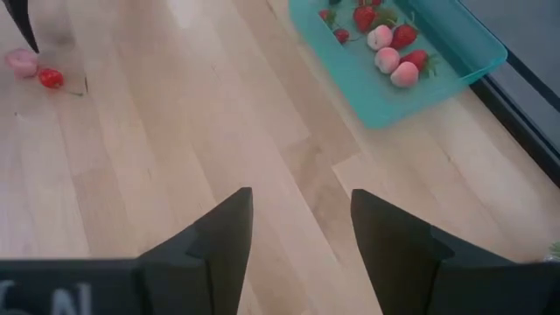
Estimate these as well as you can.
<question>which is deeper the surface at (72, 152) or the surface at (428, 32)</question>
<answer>surface at (428, 32)</answer>
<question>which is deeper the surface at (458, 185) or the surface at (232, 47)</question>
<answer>surface at (232, 47)</answer>
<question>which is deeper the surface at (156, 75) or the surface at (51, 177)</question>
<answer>surface at (156, 75)</answer>
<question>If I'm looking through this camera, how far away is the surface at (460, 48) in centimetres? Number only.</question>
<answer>39.1</answer>
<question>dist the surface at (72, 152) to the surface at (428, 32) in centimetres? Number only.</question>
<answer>51.5</answer>
